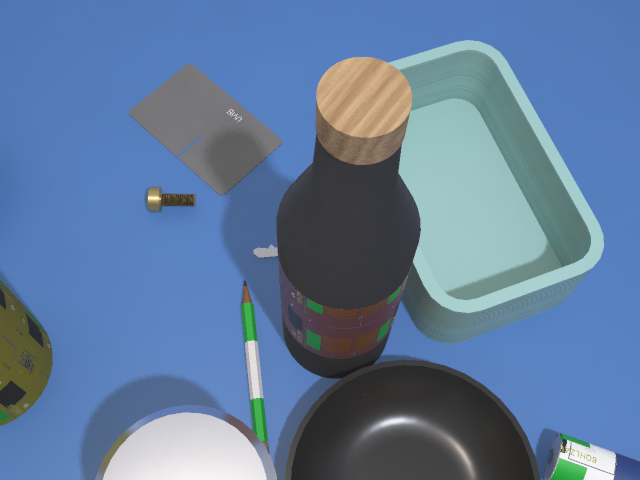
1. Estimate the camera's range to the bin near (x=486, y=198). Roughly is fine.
50 centimeters.
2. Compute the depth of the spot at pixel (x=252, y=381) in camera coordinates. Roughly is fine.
45 centimeters.
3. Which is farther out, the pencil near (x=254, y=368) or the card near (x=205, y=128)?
The card.
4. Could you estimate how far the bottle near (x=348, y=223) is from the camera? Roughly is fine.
30 centimeters.
